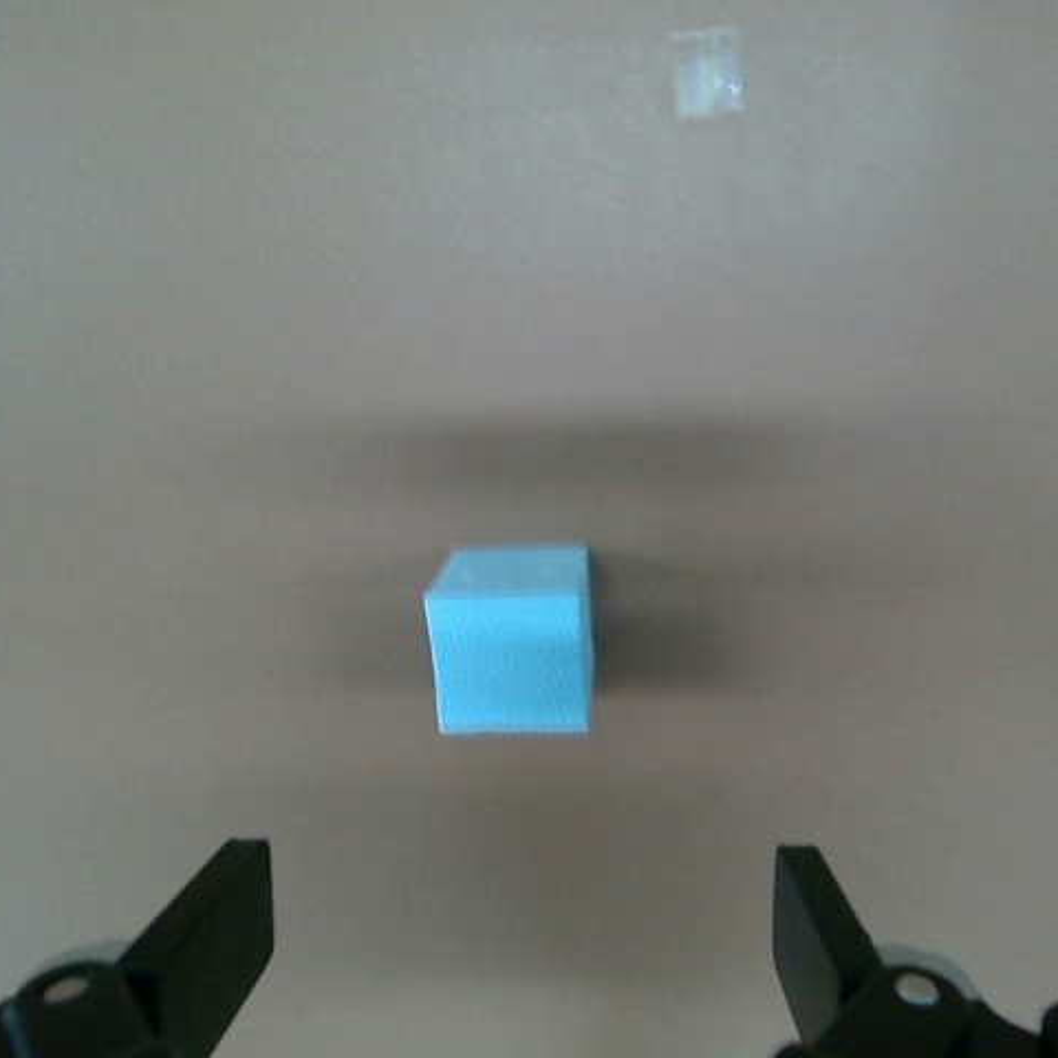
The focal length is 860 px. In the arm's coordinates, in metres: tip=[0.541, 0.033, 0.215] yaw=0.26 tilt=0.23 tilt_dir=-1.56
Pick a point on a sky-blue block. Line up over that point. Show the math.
Sky-blue block: at (508, 607)
Spot straight below the gripper: (573, 592)
Error right in the image ≈ -0.022 m
Error up in the image ≈ -0.004 m
Image right, in the arm's axes = (cos(yaw), sin(yaw)) = (cos(0.26), sin(0.26)) = (0.966, 0.257)
Image up, in the arm's axes = (-sin(yaw), cos(yaw)) = (-0.257, 0.966)
Move = error right × image right + error up × image up = -0.022 × (0.966, 0.257) + (-0.004) × (-0.257, 0.966) = (-0.020, -0.010) m
New position = tip + move = (0.541, 0.033) + (-0.020, -0.010) = (0.521, 0.023) m
Length of the move = √((-0.020)² + (-0.010)²) = 0.022 m
Lined up before the move (within 0.02 m)? 0.022 ≥ 0.02, so no
